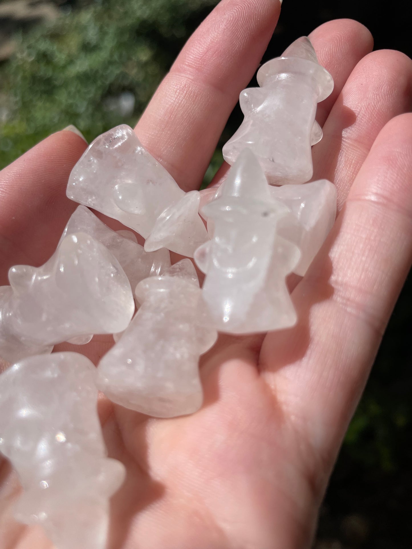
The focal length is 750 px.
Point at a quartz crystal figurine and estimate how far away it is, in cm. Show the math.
Position in the image: (247, 254)
Opposite edges: (242, 152), (250, 331)
Size in the image = sqrt((250 - 242)^2 + (331 - 152)^2) = 179 px
Actual size: about 3.8 cm
Depth = focal length * actual size / size in the image = 750 * 3.8 / 179 = 15.9 cm
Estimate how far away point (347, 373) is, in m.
0.15
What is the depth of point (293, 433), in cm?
14.9
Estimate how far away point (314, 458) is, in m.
0.15
